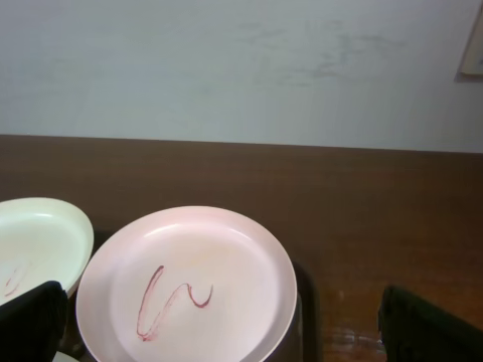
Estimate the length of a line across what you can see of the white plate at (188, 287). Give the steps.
True span: about 18.1 cm
Edge pixels: (81, 284), (295, 284)
Apparent span = 295 - 81 = 214 px
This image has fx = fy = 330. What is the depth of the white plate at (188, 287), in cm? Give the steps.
Depth = focal length * true span / apparent span = 330 * 18.1 / 214 = 27.9 cm
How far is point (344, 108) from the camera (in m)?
0.529
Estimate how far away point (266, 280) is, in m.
0.292
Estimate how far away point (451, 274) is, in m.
0.318
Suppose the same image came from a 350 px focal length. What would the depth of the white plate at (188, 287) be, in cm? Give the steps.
Depth = focal length * true span / apparent span = 350 * 18.1 / 214 = 29.6 cm
